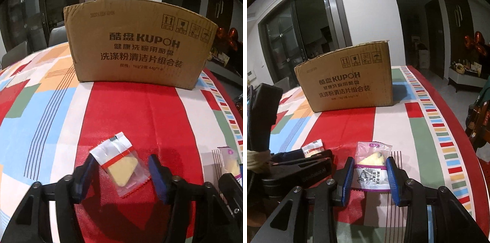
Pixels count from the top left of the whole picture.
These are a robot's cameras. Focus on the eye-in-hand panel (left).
Prompt: Can you tell how far the brown cardboard box at (138, 46) is from the camera? No need to be exact.
Response: 142 millimetres.

Prompt: Camera-wise, point (122, 222) or point (90, 58), which is closer?
Response: Point (122, 222).

Prompt: What distance is point (199, 137) from the camera at? No need to be exact.
Response: 139 millimetres.

